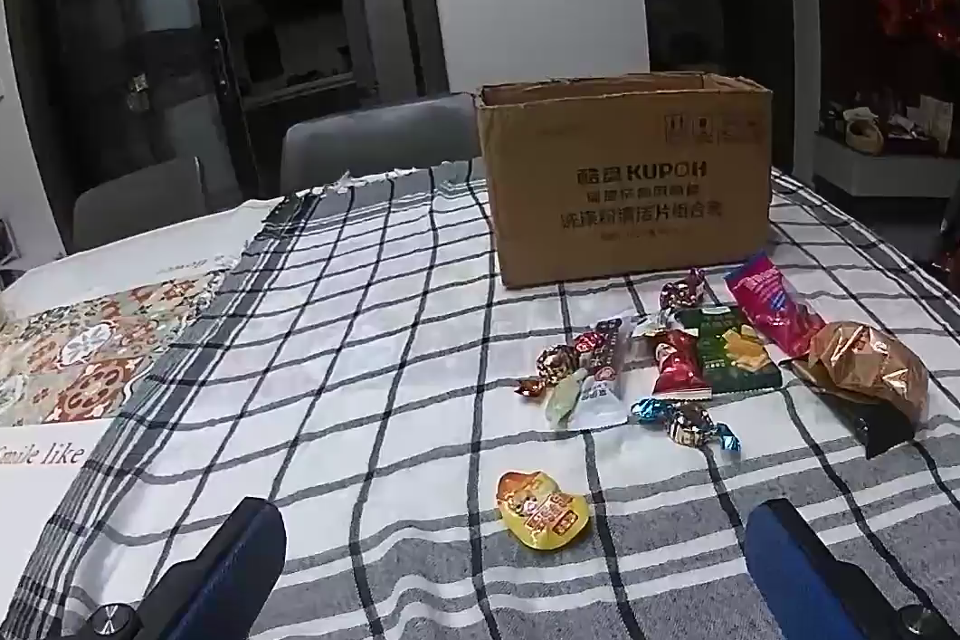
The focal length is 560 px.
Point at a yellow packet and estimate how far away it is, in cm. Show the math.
Pixel: (545, 511)
Edge pixels: (520, 541), (556, 481)
Apparent size = √((556 - 520)² + (541 - 481)²) = 70 px
True size ≈ 3.3 cm
Distance = focal length · true size / apparent size = 560 · 3.3 / 70 = 26.4 cm
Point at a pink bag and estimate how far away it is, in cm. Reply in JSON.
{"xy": [775, 305], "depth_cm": 34.7}
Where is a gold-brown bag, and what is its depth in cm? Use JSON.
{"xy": [870, 368], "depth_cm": 25.9}
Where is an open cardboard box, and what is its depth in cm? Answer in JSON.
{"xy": [626, 183], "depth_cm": 40.9}
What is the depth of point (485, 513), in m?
0.266
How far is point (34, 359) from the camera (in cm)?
49.5
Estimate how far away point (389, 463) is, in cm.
30.4
